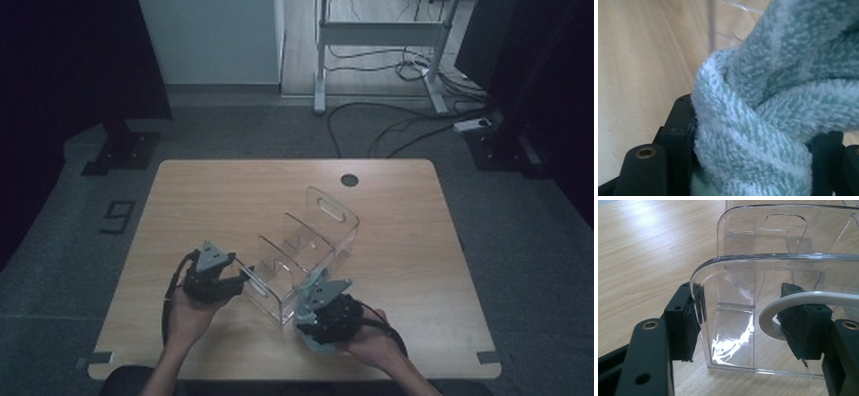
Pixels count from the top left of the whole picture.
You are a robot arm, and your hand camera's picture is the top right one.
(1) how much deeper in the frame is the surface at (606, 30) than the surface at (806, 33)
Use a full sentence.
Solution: The extra depth of the surface at (606, 30) over the surface at (806, 33) is 0.134 m.
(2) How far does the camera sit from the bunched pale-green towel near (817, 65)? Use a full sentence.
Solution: The z-distance from the camera to the bunched pale-green towel near (817, 65) is 0.063 m.
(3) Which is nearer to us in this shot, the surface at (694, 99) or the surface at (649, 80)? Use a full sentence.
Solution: From the camera's viewpoint, the closer of the surface at (694, 99) and the surface at (649, 80) is the surface at (694, 99).
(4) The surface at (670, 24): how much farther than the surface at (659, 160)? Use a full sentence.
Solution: The difference in camera distance, the surface at (670, 24) minus the surface at (659, 160), is 0.130 m.
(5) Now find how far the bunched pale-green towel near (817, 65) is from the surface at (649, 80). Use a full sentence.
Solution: The distance separating the surface at (649, 80) and the bunched pale-green towel near (817, 65) is roughly 0.138 m.
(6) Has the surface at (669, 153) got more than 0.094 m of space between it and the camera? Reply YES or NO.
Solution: NO
